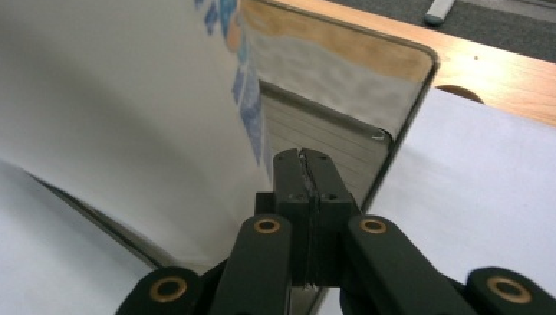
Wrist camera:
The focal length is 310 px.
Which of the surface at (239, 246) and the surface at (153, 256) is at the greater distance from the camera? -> surface at (153, 256)
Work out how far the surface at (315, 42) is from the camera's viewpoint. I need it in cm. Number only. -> 19.2
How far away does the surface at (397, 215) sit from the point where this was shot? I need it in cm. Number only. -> 19.3
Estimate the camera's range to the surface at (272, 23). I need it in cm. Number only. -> 19.9
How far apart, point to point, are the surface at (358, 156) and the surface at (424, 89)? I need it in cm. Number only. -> 7.5
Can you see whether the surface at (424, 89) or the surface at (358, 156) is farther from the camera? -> surface at (358, 156)
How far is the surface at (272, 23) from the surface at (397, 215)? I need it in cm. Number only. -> 14.3
